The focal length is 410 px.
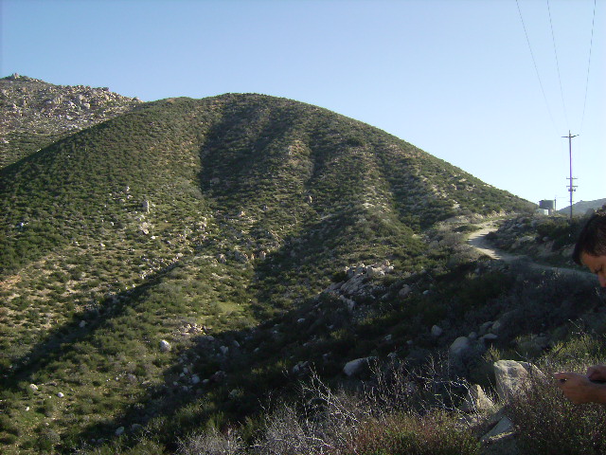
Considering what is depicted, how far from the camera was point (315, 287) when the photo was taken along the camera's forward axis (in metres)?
18.5

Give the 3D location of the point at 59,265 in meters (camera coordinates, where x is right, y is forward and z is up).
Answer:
(-10.46, 17.44, -1.64)

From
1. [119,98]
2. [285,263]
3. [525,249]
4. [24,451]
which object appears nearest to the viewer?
[24,451]

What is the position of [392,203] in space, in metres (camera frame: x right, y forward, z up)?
(6.40, 29.06, 1.73)

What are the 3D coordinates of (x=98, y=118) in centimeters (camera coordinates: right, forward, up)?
(-2421, 4825, 1298)

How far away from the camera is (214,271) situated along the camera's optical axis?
20.2m

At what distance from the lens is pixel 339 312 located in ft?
44.0

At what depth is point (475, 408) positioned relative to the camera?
15.3ft

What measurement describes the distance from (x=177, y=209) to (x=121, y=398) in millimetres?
16385

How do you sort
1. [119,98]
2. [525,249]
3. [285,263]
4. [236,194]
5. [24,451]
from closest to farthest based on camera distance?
[24,451], [525,249], [285,263], [236,194], [119,98]

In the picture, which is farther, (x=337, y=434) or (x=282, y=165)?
(x=282, y=165)

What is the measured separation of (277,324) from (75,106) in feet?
156

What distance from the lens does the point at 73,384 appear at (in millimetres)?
11344

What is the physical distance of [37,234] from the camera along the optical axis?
19.3 meters

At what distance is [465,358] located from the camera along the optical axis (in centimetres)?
731

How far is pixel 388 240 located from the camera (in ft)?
71.2

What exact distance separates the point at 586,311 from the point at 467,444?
5716mm

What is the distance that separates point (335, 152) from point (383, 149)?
480 cm

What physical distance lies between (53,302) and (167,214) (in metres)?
10.4

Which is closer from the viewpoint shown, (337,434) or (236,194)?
(337,434)

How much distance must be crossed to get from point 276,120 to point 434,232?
89.1 ft

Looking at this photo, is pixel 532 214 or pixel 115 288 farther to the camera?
pixel 532 214

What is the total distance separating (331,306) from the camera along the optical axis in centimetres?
1451
